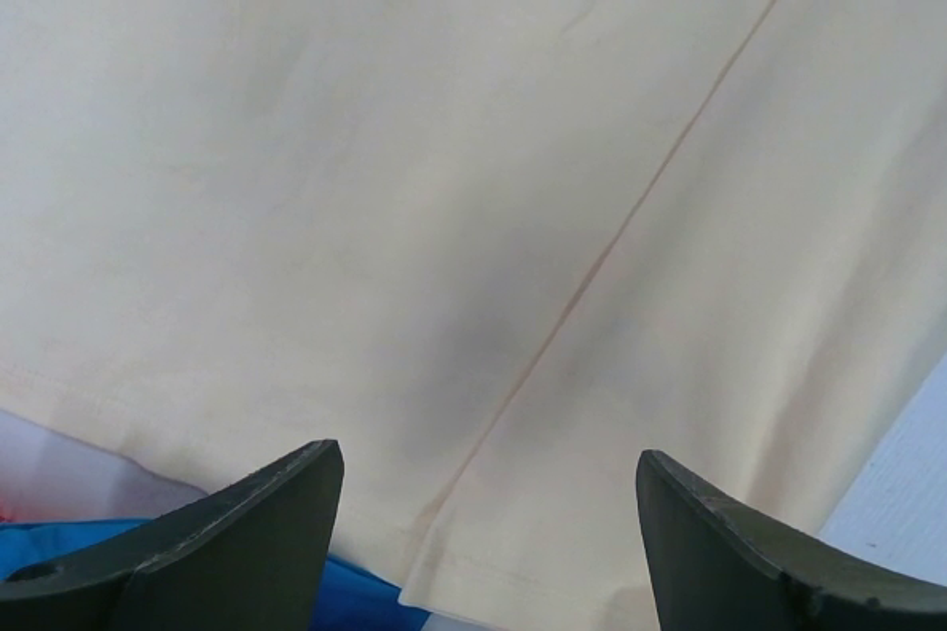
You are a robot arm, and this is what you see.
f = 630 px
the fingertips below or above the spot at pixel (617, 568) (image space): above
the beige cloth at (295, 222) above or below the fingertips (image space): above
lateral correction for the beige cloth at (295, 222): left
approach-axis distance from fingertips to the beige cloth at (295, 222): 4 inches
